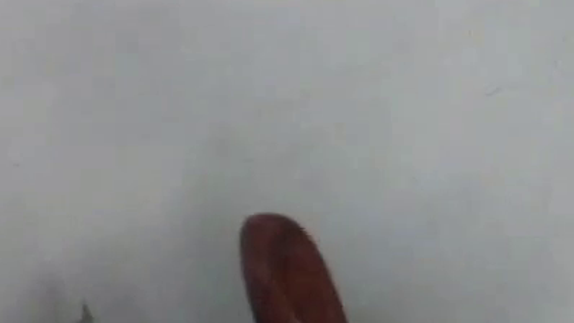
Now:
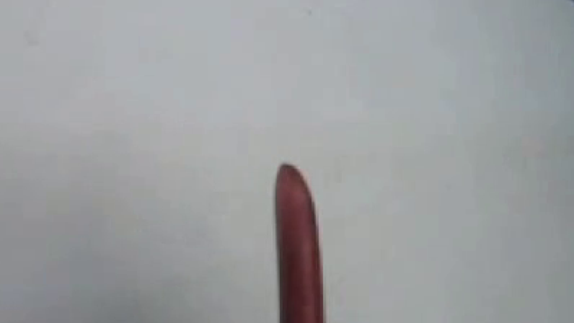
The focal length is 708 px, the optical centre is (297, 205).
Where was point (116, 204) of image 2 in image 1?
out of view
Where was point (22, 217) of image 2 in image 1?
[28, 28]
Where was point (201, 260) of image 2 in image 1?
[296, 65]
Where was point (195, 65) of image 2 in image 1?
out of view
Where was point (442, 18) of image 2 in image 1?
out of view
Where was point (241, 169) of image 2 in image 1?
out of view
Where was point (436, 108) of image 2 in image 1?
out of view
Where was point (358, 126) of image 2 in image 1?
out of view
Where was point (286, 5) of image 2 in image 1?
out of view
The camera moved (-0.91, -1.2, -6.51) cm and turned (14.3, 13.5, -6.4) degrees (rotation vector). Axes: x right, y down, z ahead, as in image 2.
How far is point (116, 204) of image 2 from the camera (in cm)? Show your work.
Match in image 1: out of view, so can't triangulate
Estimated depth ≈ 23.0 cm
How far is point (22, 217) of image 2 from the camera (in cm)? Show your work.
Match in image 1: (28, 28)
Lens distortion: small
Without the rotation = (28, 28) rotated by (-14.3, -13.5, 6.4) degrees = (-156, 157)
Shift in x = -156 - 22 = -178 px
Pixels from centre = -156 - 297 = -453 px
Depth = (focal length × move right - pixels from centre × move ahead) / shift = (708 × (-0.91) - (-453) × (-6.51)) / (-178) = (-644.28 - 2949.03) / (-178) = -3593.31 / (-178) = 20.2 cm
